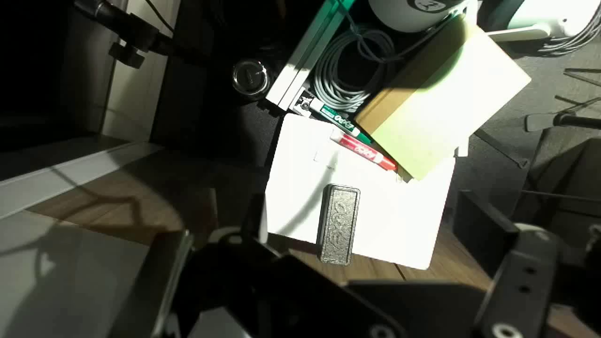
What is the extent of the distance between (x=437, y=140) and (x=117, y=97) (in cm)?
147.7

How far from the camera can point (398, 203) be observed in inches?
23.07

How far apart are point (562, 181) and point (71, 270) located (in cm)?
190.3

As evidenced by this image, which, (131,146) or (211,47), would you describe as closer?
(211,47)

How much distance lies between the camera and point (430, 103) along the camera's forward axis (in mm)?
538

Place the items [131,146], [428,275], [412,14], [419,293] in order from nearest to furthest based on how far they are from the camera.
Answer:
[419,293] < [412,14] < [428,275] < [131,146]

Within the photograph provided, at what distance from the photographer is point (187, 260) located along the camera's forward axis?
10.4 cm

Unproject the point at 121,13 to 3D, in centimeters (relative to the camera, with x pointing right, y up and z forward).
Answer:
(-18.8, 16.4, 36.4)

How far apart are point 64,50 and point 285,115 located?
1.319m

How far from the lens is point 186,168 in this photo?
54.29 inches

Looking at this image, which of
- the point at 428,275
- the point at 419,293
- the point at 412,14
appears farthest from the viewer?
the point at 428,275

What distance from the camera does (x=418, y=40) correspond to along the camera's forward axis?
22.30 inches

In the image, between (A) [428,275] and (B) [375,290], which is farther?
(A) [428,275]

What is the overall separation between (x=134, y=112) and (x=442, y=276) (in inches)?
56.12

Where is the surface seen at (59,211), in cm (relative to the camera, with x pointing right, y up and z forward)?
(-55.6, -9.6, 79.7)

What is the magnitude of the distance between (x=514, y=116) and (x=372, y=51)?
0.309 m

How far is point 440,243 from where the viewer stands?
4.505ft

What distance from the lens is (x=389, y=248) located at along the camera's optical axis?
59.3 centimetres

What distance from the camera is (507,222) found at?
0.419 feet

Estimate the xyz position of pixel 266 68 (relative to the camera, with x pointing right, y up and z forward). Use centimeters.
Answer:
(-5.6, 16.8, 57.0)

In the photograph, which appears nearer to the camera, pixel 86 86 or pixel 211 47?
pixel 211 47

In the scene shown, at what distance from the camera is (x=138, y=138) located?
5.225 feet

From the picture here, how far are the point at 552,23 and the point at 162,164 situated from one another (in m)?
1.259
